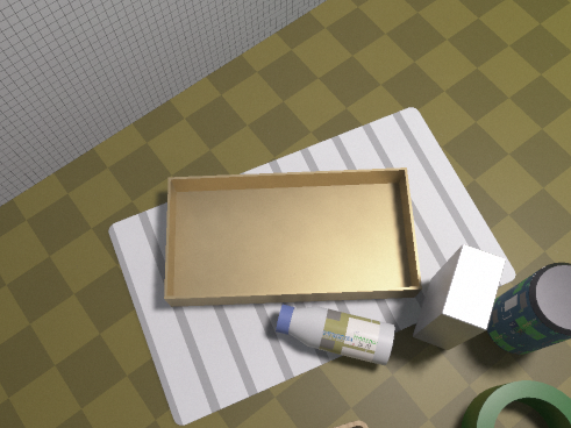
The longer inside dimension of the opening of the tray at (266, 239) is 10.4 inches.
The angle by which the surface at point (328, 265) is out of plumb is 90°.
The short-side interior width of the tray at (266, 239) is 5.3 inches.
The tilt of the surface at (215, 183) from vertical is 1°.
